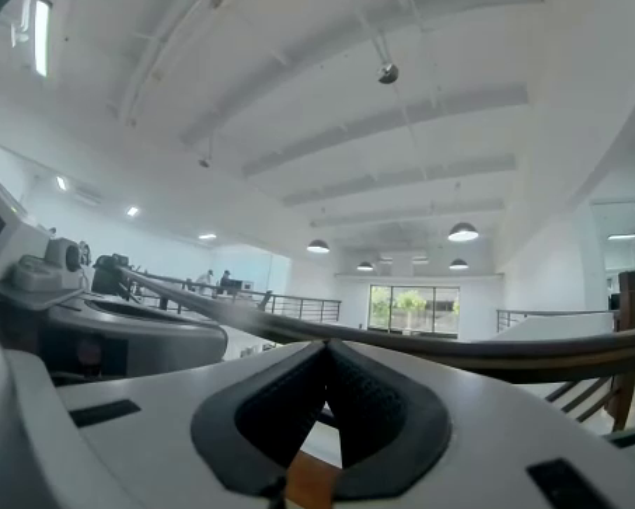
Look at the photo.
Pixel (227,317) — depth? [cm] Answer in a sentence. It's about 75 centimetres away.
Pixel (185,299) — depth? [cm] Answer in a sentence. It's about 99 centimetres away.
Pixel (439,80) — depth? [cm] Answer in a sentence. It's about 198 centimetres away.
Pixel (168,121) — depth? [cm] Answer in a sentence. It's about 295 centimetres away.
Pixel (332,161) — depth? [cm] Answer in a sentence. It's about 411 centimetres away.
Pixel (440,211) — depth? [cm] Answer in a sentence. It's about 478 centimetres away.
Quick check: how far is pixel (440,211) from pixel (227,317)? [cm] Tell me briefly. 545 centimetres
